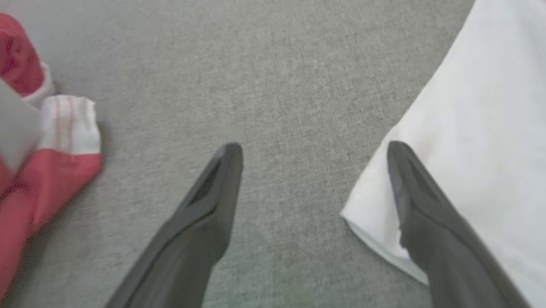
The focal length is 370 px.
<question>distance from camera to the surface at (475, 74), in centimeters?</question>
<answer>11.8</answer>
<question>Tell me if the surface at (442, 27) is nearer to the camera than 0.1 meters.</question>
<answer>No.</answer>
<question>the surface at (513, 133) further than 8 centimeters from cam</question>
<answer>Yes.</answer>
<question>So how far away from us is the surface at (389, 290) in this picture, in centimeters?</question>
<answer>9.9</answer>
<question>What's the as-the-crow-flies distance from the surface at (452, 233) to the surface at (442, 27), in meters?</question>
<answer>0.105</answer>
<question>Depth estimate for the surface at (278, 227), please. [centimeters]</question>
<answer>11.9</answer>
